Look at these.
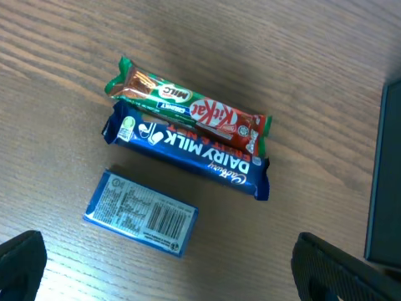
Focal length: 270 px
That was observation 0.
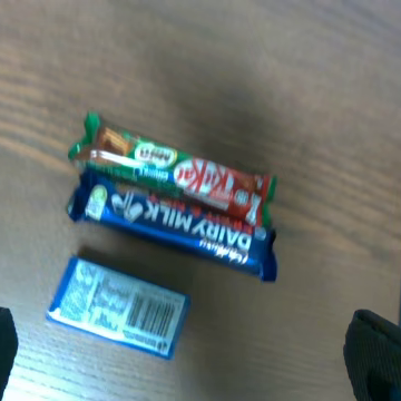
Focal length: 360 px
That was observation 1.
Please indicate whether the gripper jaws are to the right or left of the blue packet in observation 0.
right
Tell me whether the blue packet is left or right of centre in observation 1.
left
